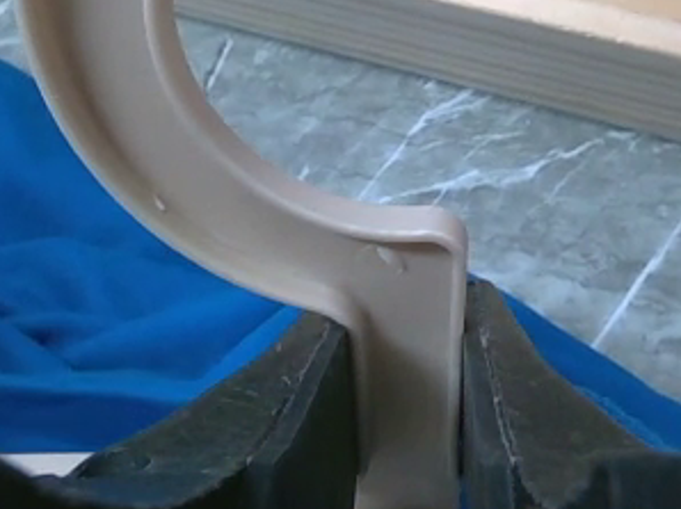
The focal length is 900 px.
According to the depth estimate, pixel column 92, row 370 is 29.9 cm from the camera.
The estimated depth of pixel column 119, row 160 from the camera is 10.9 cm.
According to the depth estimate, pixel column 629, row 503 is 3.3 cm from the camera.
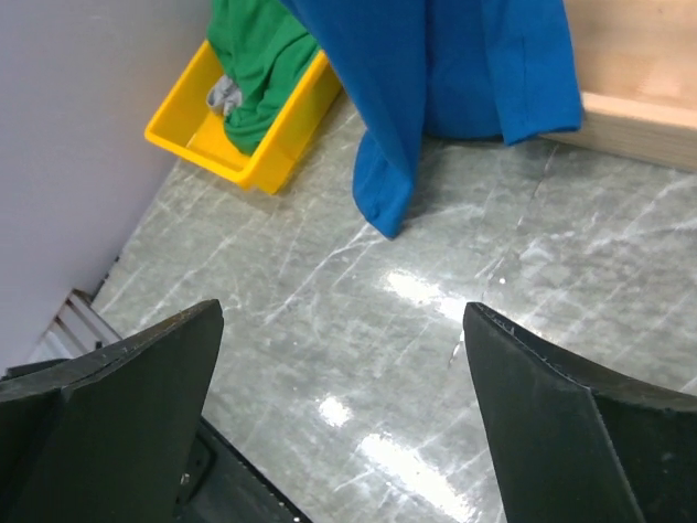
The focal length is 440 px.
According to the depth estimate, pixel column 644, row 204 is 33.2 cm from the camera.
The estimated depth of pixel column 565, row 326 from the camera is 32.9 cm.
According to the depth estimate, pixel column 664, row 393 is 7.4 cm from the camera.
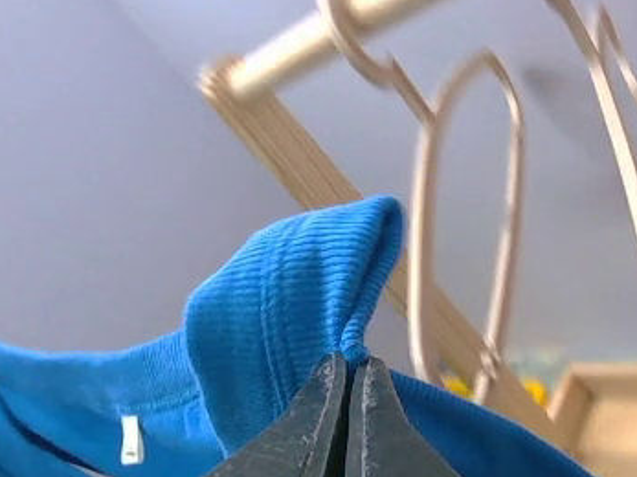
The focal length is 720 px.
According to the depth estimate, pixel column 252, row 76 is 57.0 cm from the camera.
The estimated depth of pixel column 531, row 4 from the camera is 64.2 cm.
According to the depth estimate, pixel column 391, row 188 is 92.1 cm from the camera.
